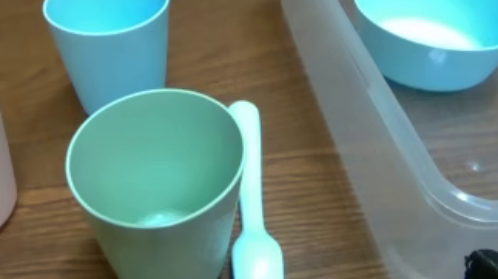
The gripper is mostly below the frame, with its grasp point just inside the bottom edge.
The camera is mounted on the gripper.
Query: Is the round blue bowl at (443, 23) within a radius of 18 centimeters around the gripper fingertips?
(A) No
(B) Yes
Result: A
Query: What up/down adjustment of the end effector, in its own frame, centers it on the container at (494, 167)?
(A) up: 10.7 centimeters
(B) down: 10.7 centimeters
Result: B
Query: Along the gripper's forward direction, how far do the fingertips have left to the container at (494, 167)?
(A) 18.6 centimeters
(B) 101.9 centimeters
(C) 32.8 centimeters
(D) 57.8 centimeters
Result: A
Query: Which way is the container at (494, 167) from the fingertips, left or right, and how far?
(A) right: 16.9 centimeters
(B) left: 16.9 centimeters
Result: A
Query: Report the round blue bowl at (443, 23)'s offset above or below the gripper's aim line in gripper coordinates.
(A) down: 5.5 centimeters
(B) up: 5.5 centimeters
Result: A
